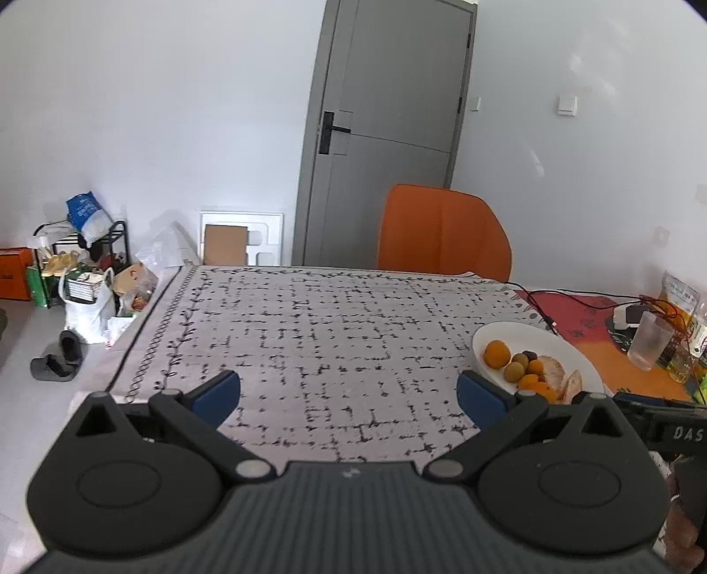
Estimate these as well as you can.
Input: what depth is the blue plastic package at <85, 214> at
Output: 50.5 in.
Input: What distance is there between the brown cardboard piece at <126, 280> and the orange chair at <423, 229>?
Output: 58.2 in.
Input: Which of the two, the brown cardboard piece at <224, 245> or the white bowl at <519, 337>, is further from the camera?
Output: The brown cardboard piece.
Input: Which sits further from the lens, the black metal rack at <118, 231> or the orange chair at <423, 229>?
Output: The black metal rack.
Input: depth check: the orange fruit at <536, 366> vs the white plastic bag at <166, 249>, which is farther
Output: The white plastic bag.
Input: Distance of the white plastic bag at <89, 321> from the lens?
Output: 49.0 in.
